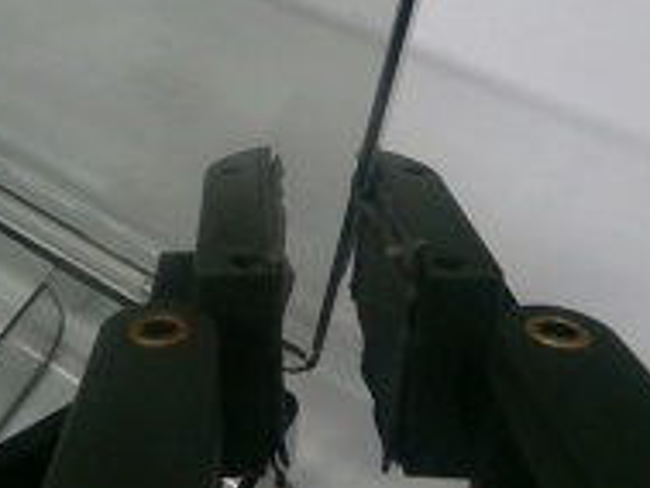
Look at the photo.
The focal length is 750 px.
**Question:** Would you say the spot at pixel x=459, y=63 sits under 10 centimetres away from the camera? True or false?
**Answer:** false

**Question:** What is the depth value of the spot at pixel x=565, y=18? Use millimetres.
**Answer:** 230

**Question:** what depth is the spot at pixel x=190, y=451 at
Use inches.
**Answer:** 2.3

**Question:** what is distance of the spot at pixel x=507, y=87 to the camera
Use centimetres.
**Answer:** 21.7

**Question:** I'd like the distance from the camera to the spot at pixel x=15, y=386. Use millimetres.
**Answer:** 163

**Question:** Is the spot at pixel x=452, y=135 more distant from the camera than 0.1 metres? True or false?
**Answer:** true

